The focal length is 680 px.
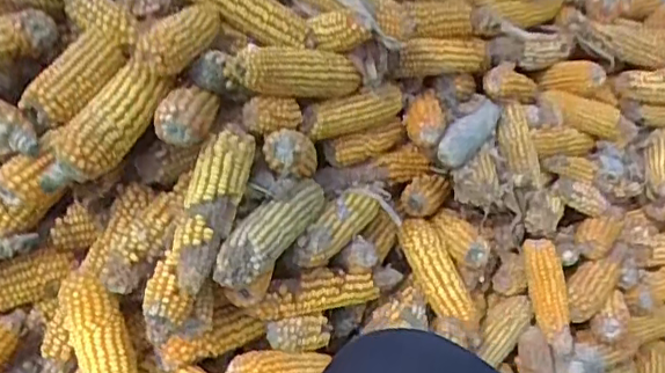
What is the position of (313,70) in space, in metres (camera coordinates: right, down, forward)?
(-0.019, -0.115, 0.670)

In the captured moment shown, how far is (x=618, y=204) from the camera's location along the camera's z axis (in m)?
1.01

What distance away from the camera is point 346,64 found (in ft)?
2.31

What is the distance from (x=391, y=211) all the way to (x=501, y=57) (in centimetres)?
26.1

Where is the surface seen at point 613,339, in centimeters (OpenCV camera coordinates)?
(38.1, 20.8, 92.3)

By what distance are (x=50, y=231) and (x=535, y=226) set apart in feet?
1.90

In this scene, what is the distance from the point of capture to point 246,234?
616 mm

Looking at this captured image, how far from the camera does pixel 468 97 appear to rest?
0.88 meters

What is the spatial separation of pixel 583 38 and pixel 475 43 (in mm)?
243

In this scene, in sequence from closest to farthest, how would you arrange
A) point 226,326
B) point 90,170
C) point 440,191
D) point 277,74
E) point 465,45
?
point 90,170 → point 277,74 → point 226,326 → point 465,45 → point 440,191

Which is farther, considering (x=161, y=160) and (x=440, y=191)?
(x=440, y=191)

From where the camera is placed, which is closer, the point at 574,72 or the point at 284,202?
the point at 284,202

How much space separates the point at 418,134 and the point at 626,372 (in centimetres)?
48.6

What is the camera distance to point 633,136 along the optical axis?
1.07 metres

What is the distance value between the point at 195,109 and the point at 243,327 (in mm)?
243

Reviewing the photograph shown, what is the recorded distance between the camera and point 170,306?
1.917 ft

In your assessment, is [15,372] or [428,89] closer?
[15,372]

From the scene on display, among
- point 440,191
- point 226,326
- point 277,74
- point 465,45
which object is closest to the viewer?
point 277,74

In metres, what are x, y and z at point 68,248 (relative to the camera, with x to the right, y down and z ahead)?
(-0.267, 0.063, 0.688)

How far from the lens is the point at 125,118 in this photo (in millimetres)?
581

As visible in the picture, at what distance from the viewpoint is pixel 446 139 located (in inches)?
31.14

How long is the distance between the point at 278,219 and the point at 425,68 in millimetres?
285

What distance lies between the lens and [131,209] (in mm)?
659
